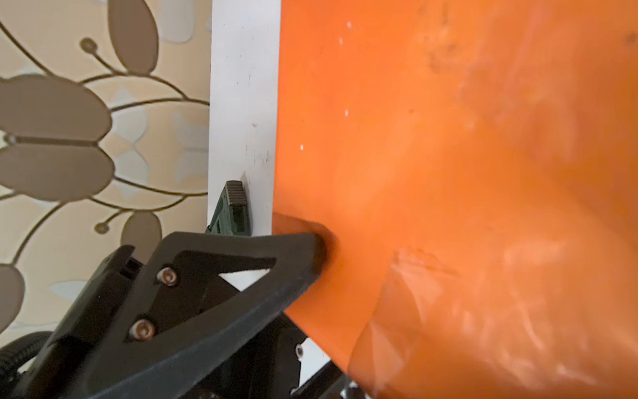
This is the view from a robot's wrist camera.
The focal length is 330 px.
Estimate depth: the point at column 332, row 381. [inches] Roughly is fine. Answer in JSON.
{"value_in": 5}
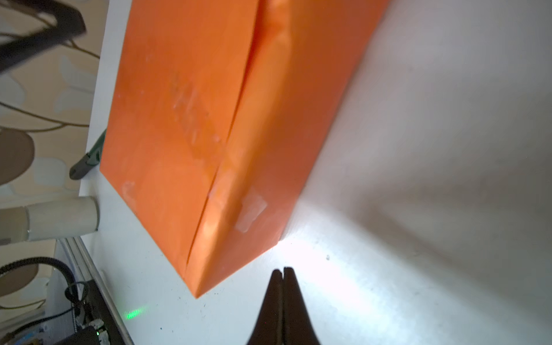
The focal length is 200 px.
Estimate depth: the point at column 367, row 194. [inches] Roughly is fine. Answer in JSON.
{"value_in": 5}
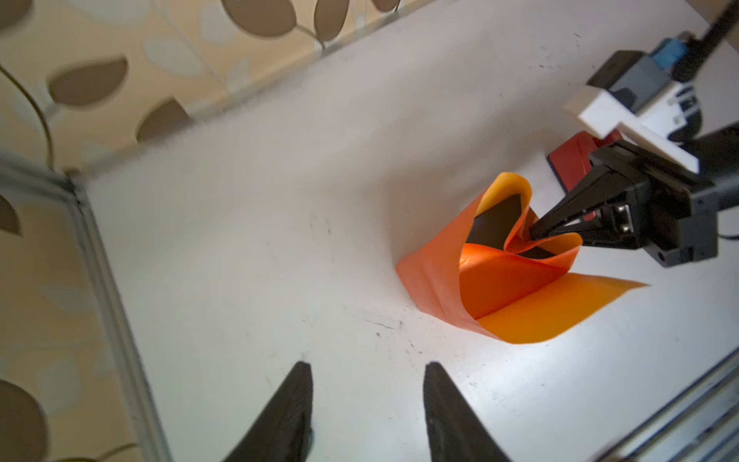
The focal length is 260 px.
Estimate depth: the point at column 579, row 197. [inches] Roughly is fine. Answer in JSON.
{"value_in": 9}
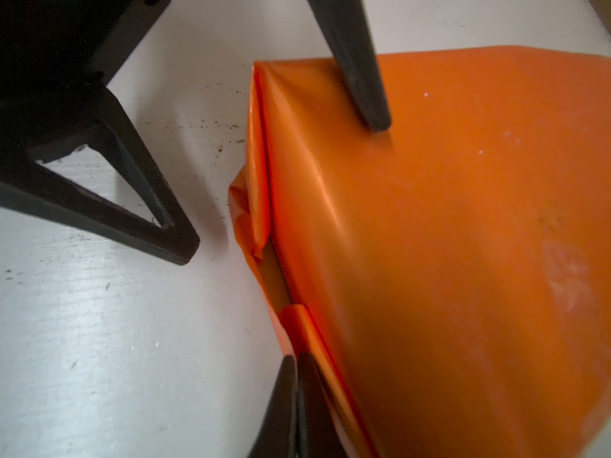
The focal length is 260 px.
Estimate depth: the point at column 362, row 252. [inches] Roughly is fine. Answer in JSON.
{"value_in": 3}
